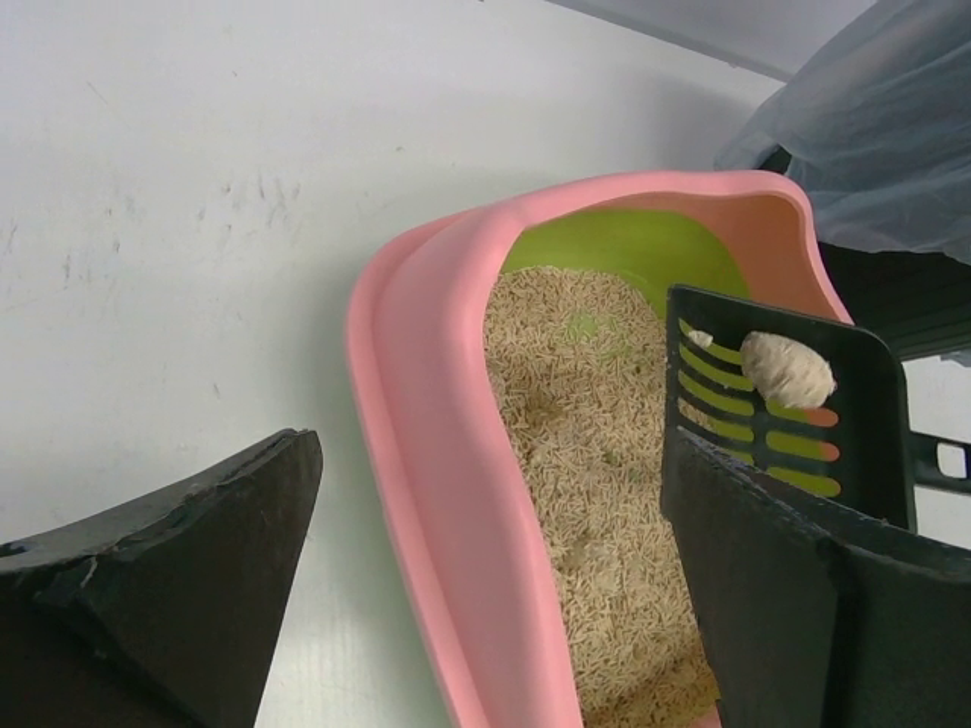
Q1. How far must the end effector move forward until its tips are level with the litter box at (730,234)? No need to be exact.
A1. Roughly 22 centimetres ahead of the tips.

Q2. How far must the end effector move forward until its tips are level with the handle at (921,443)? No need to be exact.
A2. Roughly 5 centimetres ahead of the tips.

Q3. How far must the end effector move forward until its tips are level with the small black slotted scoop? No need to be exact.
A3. Roughly 6 centimetres ahead of the tips.

